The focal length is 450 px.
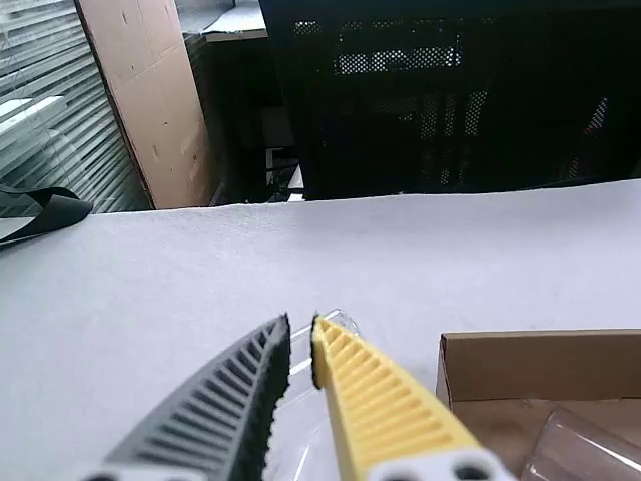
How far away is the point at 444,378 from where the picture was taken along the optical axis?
0.729 ft

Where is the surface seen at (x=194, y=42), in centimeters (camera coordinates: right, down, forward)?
(-34.2, -53.5, 122.8)

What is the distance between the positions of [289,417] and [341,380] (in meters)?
0.166

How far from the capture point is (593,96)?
19.91 inches

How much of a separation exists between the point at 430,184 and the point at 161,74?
732 mm

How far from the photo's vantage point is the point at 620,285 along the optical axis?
0.331 m

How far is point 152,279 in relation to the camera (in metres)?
0.378

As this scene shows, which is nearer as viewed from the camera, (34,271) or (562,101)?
(34,271)

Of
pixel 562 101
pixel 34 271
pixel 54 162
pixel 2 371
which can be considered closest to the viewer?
pixel 2 371

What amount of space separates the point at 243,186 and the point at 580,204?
1282 mm

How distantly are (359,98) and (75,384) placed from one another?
1.299 ft

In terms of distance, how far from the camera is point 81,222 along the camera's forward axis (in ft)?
1.510

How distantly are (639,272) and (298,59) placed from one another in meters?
0.370

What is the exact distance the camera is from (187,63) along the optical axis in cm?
117.3

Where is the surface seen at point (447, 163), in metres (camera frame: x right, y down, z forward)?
(0.160, -0.097, 0.573)

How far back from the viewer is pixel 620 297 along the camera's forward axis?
32.1 cm

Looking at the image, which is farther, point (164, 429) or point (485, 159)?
point (485, 159)

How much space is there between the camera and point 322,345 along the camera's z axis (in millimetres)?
128

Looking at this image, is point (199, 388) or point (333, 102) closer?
point (199, 388)

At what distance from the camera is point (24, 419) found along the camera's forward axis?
0.896ft

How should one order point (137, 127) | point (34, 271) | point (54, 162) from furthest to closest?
point (137, 127) > point (54, 162) > point (34, 271)

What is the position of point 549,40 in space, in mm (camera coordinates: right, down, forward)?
(228, -200, 453)

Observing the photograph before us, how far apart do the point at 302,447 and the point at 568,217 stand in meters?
0.313
